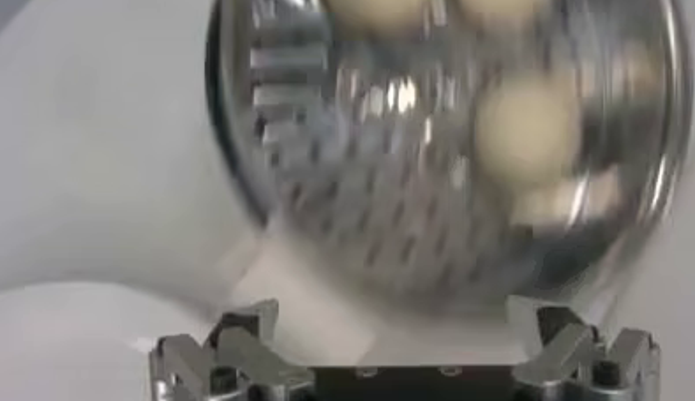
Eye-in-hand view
So how far away from us is the steamer at (277,73) in this picture (centimetres)?
I'd say 34.8 centimeters.

What depth does the camera see the spot at (632,151) at (centimetres)?
Estimated at 35.4 centimeters.

Which object has the greater depth, the spot at (577,143) or the spot at (62,92)?
It's the spot at (62,92).

Next: the spot at (193,59) or the spot at (475,4), which is closer to the camera?
The spot at (475,4), by the look of it.

